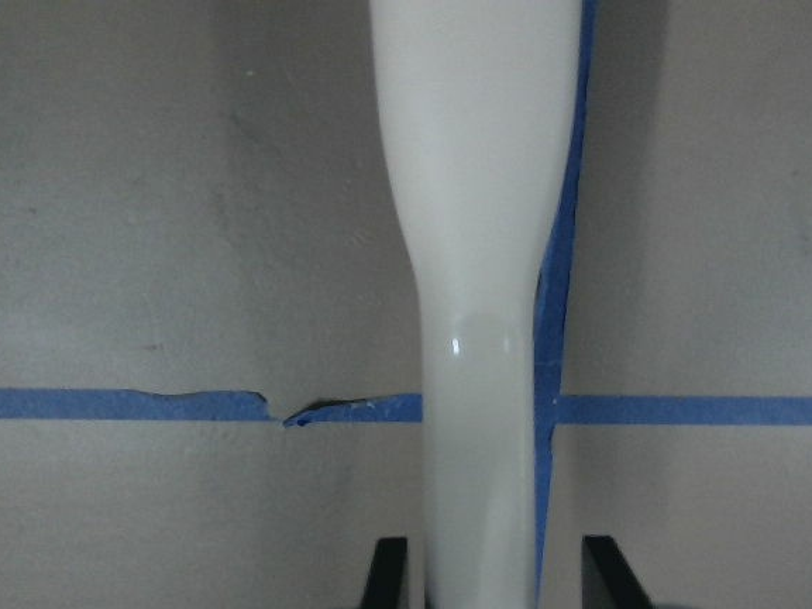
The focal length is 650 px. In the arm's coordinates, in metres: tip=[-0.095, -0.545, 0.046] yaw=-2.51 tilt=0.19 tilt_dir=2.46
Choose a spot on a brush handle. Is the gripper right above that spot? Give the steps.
Brush handle: at (474, 74)
Where the gripper would land: (495, 576)
Gap right in the image ≈ -0.004 m
Gap up in the image ≈ 0.113 m
Image right, in the arm's axes = (cos(yaw), sin(yaw)) = (cos(-2.51), sin(-2.51)) = (-0.807, -0.590)
Image up, in the arm's axes = (-sin(yaw), cos(yaw)) = (0.590, -0.807)
Move = gap right · image right + gap up · image up = -0.004 · (-0.807, -0.590) + 0.113 · (0.590, -0.807) = (0.070, -0.089) m
Goal = tip + move = (-0.095, -0.545) + (0.070, -0.089) = (-0.025, -0.634) m
Distance to move = √(0.070² + (-0.089)²) = 0.113 m
Lined up (within 0.02 m)? 0.113 ≥ 0.02, so no
